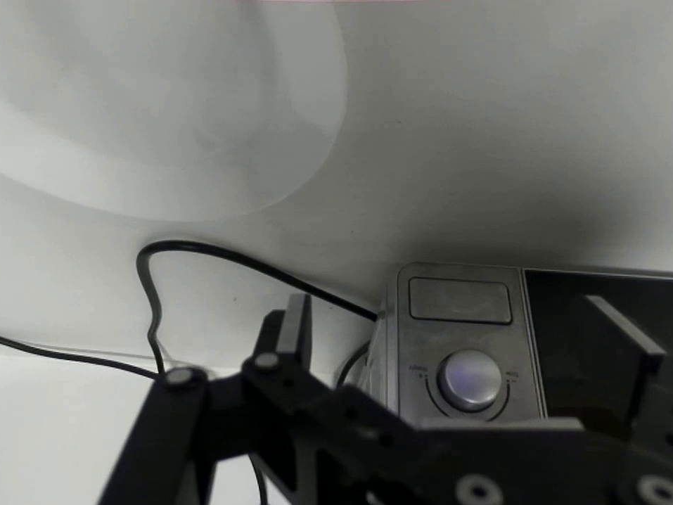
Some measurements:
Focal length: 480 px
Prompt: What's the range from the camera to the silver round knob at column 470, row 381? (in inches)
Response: Roughly 9.9 inches

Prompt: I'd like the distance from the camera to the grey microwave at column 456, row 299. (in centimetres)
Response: Roughly 28.5 centimetres

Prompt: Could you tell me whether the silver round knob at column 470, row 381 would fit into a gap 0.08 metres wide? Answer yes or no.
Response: Yes

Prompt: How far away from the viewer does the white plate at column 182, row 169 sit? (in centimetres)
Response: Roughly 24.7 centimetres

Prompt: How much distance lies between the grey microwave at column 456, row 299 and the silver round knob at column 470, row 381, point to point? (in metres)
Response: Roughly 0.052 metres

